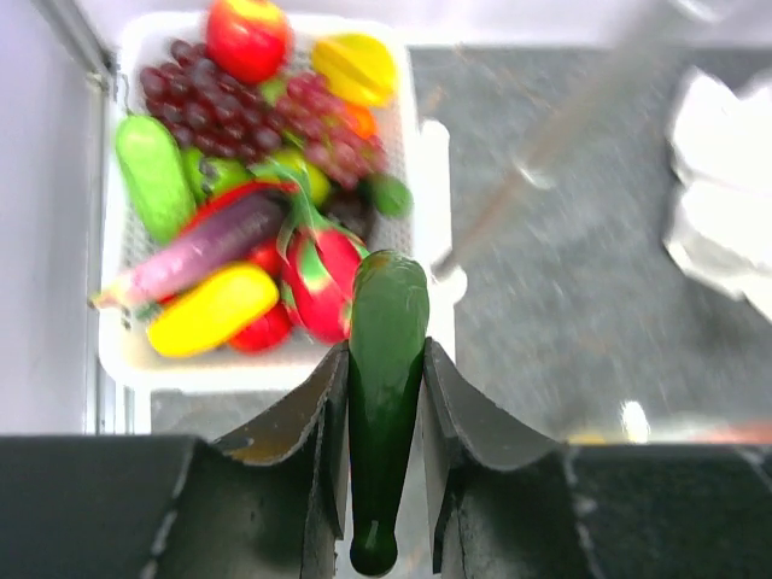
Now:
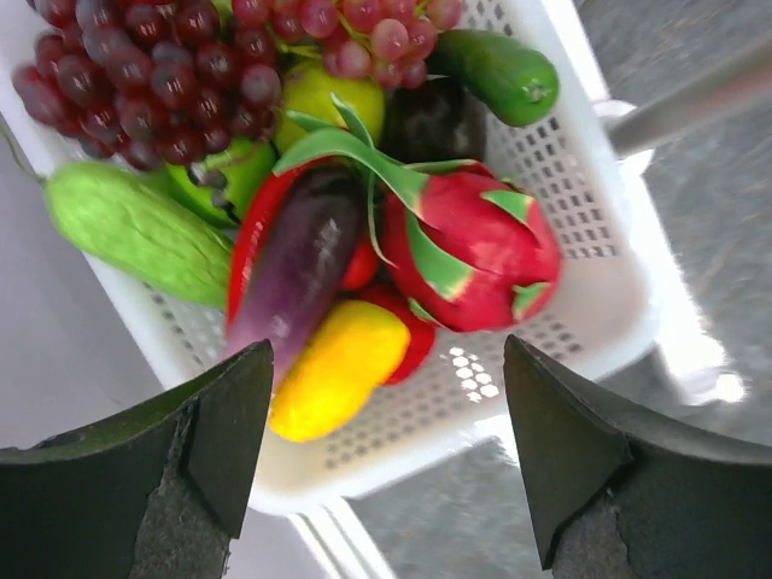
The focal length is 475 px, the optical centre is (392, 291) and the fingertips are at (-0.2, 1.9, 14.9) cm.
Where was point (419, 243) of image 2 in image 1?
[307, 251]
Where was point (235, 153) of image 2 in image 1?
[231, 166]
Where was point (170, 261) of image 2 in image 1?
[162, 192]
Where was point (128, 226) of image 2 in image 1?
[155, 159]
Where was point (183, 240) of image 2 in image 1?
[177, 189]
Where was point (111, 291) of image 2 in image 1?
[110, 193]
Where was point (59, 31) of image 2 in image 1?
[179, 66]
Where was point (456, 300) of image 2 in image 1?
[313, 295]
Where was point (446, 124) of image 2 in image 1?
[354, 217]
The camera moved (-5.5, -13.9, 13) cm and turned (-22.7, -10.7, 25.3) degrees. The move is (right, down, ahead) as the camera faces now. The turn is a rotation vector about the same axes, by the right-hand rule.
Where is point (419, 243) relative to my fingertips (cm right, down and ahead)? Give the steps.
In image 1: (307, 251)
Lens distortion: small
Corrected for the turn = (307, 251) rotated by (22.7, 10.7, -25.3) degrees = (337, 79)
Disparity in y = 79 - 243 = -164 px
Pixels from centre = 79 - 291 = -212 px
Depth = (focal length * move down - pixels from centre * move ahead) / disparity = (475 * (-13.9) - (-212) * 13) / (-164) = (-6602.5 - (-2756)) / (-164) = -3846.5 / (-164) = 23.5 cm
Right of the camera = (x - centre x) * depth / focal length = (419 - 392) * 23.5 / 475 = 1.3 cm
Down from the camera = (y - centre y) * depth / focal length = (243 - 291) * 23.5 / 475 = -2.4 cm
From the fingertips = (right, down, depth) - fingertips = (1.3, -2.4, 23.5) - (-0.2, 1.9, 14.9) = (1.5, -4.3, 8.6) cm
Is that point where the fingertips would close? no
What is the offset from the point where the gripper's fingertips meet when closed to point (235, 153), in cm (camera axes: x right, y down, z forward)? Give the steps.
In image 1: (231, 166)
Lens distortion: small
Corrected for the turn = (231, 166) rotated by (22.7, 10.7, -25.3) degrees = (220, 29)
Disparity in y = 29 - 153 = -124 px
Pixels from centre = 29 - 291 = -262 px
Depth = (focal length * move down - pixels from centre * move ahead) / disparity = (475 * (-13.9) - (-262) * 13) / (-124) = (-6602.5 - (-3406)) / (-124) = -3196.5 / (-124) = 25.8 cm
Right of the camera = (x - centre x) * depth / focal length = (235 - 392) * 25.8 / 475 = -8.5 cm
Down from the camera = (y - centre y) * depth / focal length = (153 - 291) * 25.8 / 475 = -7.5 cm
From the fingertips = (right, down, depth) - fingertips = (-8.5, -7.5, 25.8) - (-0.2, 1.9, 14.9) = (-8.3, -9.4, 10.9) cm
Is that point where the fingertips would close? no
